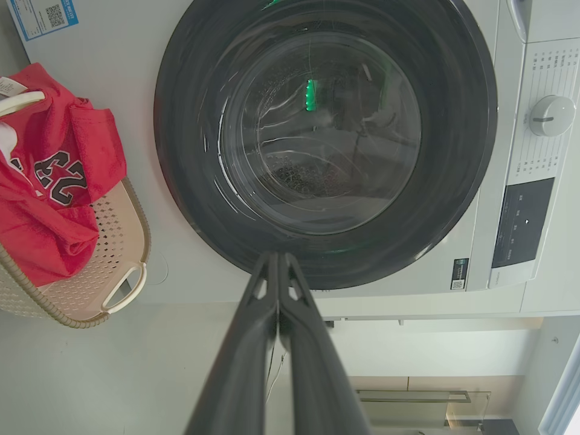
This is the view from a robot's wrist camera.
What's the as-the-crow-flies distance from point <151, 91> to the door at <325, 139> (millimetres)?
280 mm.

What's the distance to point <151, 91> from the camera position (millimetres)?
446 mm.

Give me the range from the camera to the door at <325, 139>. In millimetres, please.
497 mm.

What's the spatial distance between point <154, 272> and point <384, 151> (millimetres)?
480 mm.

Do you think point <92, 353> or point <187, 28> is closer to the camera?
Point <187, 28>.

